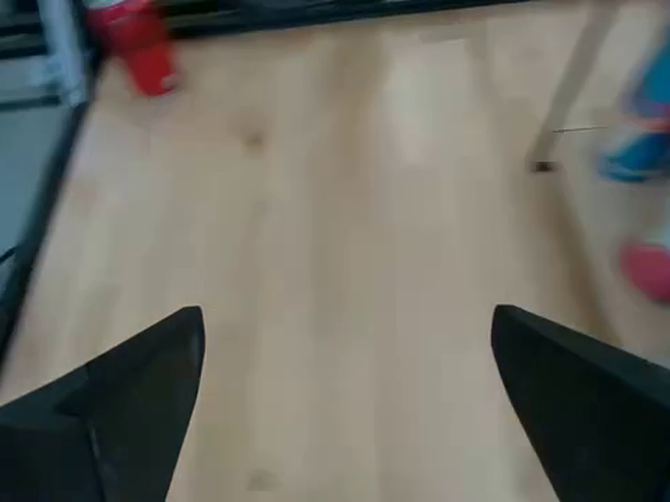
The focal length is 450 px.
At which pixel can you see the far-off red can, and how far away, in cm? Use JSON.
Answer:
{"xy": [136, 42], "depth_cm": 47.7}

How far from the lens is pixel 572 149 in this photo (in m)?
0.41

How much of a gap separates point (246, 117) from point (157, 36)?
13.0cm

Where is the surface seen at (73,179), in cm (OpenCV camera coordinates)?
(-29.7, -8.1, 49.3)

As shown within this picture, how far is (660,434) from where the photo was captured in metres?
0.06

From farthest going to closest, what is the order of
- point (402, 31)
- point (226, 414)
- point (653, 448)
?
point (402, 31) > point (226, 414) > point (653, 448)

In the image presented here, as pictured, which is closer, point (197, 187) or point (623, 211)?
point (623, 211)

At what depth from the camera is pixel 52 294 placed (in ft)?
1.38

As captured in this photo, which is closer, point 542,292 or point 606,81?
point 542,292

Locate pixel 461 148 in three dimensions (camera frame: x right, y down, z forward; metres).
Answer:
(0.128, -0.105, 0.473)

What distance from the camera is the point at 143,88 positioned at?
0.53 metres

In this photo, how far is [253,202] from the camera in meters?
0.46

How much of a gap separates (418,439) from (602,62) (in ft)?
1.50

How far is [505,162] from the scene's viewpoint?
46.1 cm

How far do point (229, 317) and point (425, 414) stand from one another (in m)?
0.18

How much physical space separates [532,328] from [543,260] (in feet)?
1.13

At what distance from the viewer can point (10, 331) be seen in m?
0.40

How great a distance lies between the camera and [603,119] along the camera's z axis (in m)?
0.48
